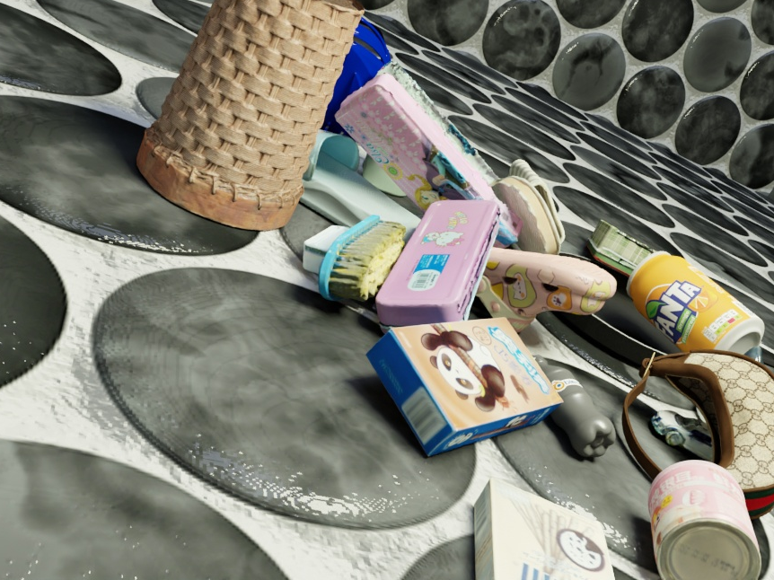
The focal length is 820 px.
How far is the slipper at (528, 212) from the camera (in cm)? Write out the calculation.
Edge pixels: (516, 159), (552, 254)
Real size parallel to the image plane ≈ 12.3 cm
Size in pixels = √((552 - 516)² + (254 - 159)²) = 102 px
Depth = focal length · real size / size in pixels = 820 · 12.3 / 102 = 98.9 cm
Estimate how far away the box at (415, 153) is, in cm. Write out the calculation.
Edge pixels: (365, 83), (510, 245)
Real size parallel to the image plane ≈ 23.5 cm
Size in pixels = √((510 - 365)² + (245 - 83)²) = 217 px
Depth = focal length · real size / size in pixels = 820 · 23.5 / 217 = 88.8 cm
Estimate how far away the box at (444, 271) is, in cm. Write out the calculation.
Edge pixels: (459, 200), (415, 325)
Real size parallel to the image plane ≈ 12.1 cm
Size in pixels = √((459 - 415)² + (325 - 200)²) = 133 px
Depth = focal length · real size / size in pixels = 820 · 12.1 / 133 = 74.6 cm
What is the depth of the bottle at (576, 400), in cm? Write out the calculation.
Edge pixels: (535, 357), (605, 452)
Real size parallel to the image plane ≈ 9.8 cm
Size in pixels = √((605 - 535)² + (452 - 357)²) = 118 px
Depth = focal length · real size / size in pixels = 820 · 9.8 / 118 = 68.1 cm
